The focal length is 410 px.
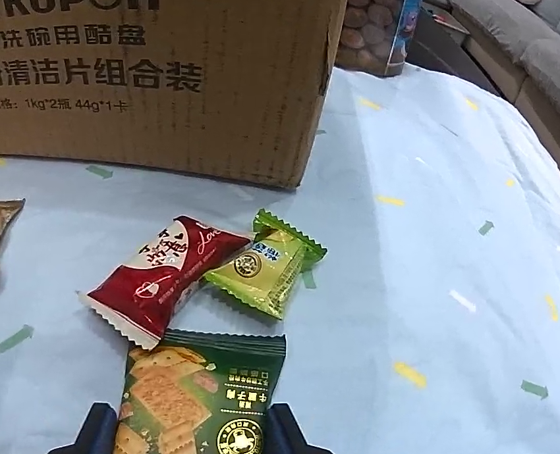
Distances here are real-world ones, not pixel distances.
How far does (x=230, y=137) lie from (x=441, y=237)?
112mm

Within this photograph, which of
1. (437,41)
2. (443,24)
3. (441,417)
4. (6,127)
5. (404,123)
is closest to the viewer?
(441,417)

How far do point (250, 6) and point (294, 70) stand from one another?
2.9 centimetres

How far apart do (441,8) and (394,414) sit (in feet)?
6.237

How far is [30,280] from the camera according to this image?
0.135 meters

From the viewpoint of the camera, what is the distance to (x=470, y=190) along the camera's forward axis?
0.229 meters

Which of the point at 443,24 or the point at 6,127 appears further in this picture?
the point at 443,24

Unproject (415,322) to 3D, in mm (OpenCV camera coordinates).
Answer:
(56, 36, 155)

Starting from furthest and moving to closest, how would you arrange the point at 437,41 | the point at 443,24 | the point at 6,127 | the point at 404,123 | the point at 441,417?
1. the point at 443,24
2. the point at 437,41
3. the point at 404,123
4. the point at 6,127
5. the point at 441,417

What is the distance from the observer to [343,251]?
6.82 inches

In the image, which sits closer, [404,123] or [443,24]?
[404,123]

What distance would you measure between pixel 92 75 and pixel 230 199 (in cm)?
8.2

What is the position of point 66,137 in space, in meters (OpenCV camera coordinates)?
(-0.097, -0.046, 0.170)

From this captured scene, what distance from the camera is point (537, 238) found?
0.216 m

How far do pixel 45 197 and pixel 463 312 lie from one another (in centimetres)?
19.5

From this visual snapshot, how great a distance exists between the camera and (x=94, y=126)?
0.166m

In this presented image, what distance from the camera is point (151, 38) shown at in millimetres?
135

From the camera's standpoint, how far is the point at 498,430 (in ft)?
0.423

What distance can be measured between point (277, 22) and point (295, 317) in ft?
0.346

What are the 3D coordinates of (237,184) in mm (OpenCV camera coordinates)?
(-19, -20, 190)

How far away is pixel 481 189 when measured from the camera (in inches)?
9.17

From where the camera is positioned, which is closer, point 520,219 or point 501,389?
point 501,389

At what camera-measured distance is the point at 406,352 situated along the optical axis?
14.5 cm
